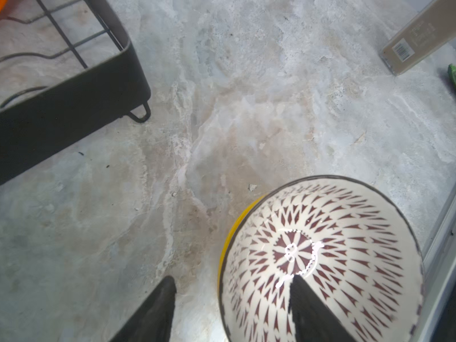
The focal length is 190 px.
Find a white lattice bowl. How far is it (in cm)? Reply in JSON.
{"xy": [325, 229], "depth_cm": 14.5}
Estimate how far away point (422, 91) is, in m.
0.261
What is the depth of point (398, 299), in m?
0.114
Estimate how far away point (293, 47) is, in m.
0.235
